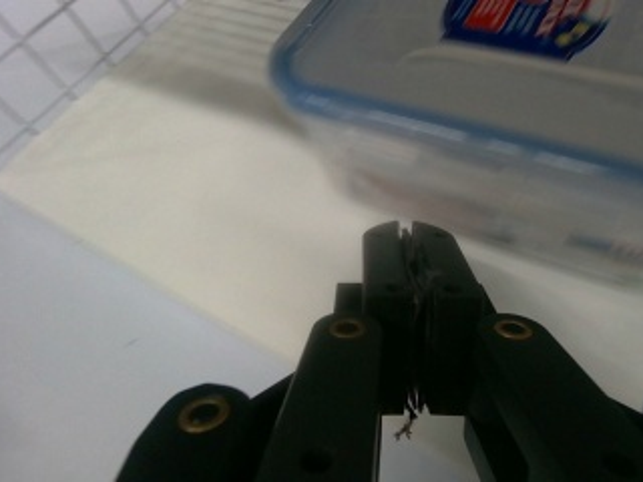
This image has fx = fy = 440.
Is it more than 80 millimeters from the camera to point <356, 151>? Yep.
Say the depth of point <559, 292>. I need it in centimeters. 11.7 centimeters, roughly.
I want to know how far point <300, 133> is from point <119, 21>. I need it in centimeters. Roughly 18.3 centimeters.
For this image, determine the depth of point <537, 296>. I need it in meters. Looks like 0.118 meters.
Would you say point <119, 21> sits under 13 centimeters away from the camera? Nope.
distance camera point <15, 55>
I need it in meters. Point <15, 55> sits about 0.285 meters away.
